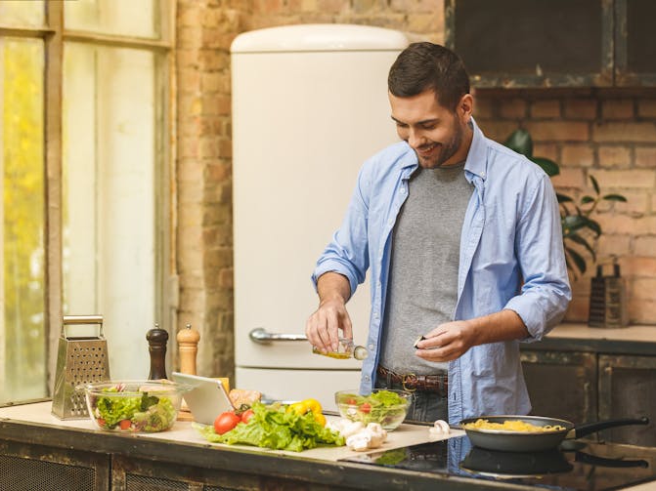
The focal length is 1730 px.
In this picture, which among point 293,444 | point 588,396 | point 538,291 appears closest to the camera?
point 293,444

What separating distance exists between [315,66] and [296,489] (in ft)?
11.2

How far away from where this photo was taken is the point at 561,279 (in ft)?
14.3

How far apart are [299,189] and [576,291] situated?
129 cm

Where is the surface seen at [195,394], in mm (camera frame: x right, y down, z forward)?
(-309, 348, 4028)

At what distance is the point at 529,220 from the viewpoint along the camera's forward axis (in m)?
4.46

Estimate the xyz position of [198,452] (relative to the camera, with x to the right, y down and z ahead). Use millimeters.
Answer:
(-276, 444, 3713)

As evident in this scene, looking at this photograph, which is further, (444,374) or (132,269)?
(132,269)

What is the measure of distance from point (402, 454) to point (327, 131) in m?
3.34

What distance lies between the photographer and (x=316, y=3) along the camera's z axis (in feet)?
25.3

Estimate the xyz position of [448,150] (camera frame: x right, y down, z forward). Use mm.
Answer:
(308, -243, 4439)

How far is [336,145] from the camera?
6.81 m

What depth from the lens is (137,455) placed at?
3.87m

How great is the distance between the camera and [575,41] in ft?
21.8

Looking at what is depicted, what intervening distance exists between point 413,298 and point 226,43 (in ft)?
10.5

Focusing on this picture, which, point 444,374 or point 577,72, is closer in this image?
point 444,374

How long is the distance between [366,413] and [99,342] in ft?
2.91

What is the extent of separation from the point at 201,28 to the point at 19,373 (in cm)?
170

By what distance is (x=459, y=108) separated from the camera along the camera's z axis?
443cm

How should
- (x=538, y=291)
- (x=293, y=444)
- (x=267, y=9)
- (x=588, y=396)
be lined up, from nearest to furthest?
(x=293, y=444), (x=538, y=291), (x=588, y=396), (x=267, y=9)

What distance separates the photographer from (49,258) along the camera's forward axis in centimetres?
681

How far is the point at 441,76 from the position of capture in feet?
14.2

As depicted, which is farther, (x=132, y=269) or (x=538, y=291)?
(x=132, y=269)
